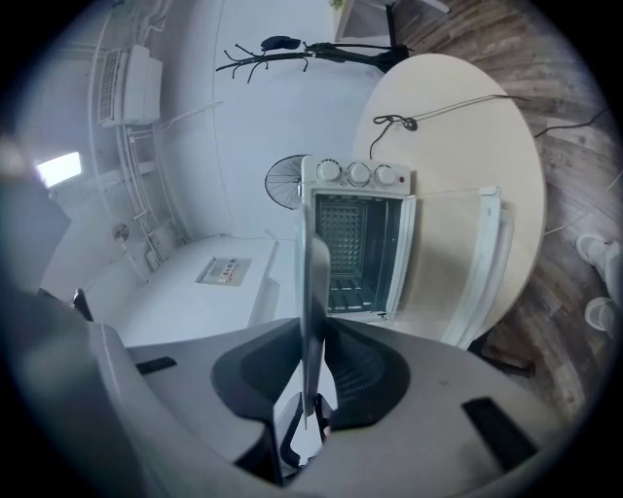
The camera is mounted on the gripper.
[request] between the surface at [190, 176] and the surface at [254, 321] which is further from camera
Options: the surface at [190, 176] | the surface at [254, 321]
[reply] the surface at [190, 176]
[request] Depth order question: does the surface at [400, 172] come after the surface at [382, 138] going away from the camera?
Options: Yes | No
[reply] No
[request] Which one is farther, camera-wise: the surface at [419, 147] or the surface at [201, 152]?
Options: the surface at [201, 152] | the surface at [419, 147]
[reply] the surface at [201, 152]
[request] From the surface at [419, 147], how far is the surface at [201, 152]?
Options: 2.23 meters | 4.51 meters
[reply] 2.23 meters
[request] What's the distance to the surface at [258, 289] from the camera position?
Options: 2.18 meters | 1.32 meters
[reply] 1.32 meters
